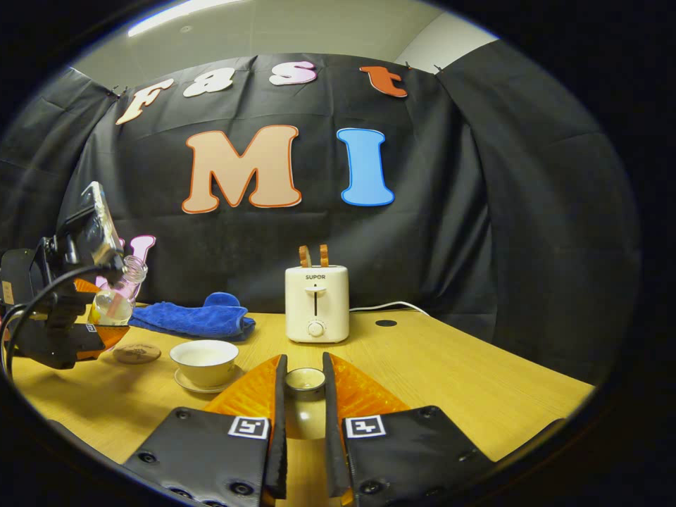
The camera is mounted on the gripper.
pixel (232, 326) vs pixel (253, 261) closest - Pixel (232, 326).
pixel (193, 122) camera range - 592 millimeters.
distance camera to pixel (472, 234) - 624 millimeters.
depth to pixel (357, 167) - 672 millimeters.
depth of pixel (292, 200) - 656 millimeters.
